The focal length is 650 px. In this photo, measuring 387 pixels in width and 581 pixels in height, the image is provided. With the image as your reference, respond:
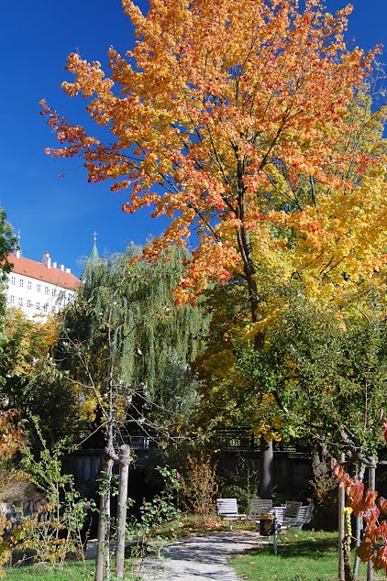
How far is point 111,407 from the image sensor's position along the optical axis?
6.72 meters

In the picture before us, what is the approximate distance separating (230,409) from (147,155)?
7484 millimetres

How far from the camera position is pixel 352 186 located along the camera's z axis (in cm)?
1347

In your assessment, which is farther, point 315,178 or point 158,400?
point 158,400

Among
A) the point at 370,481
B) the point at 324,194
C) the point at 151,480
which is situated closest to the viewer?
the point at 370,481

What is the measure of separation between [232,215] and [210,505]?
889 cm

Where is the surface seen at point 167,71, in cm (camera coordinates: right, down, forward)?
(-45, -387, 1190)

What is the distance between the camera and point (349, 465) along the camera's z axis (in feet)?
35.5

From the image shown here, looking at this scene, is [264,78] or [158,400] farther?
[158,400]

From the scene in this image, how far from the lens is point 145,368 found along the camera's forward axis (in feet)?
71.3

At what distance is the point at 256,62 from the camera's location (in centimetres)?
1260

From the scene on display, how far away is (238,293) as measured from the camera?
1686 centimetres

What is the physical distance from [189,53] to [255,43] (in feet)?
4.53

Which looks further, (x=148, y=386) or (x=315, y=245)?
(x=148, y=386)

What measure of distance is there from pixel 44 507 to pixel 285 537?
6.38m

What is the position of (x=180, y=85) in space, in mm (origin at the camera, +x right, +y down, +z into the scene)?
(-230, -3695, 12143)

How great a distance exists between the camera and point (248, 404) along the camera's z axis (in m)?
13.1

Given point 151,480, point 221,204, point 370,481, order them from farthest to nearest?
1. point 151,480
2. point 221,204
3. point 370,481

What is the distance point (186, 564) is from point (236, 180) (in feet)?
25.0

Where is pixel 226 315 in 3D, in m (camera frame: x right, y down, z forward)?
(0.89, 0.69, 17.49)

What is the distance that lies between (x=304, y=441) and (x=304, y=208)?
546 cm

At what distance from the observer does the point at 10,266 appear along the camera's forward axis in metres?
21.1

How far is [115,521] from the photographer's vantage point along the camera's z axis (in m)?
6.84
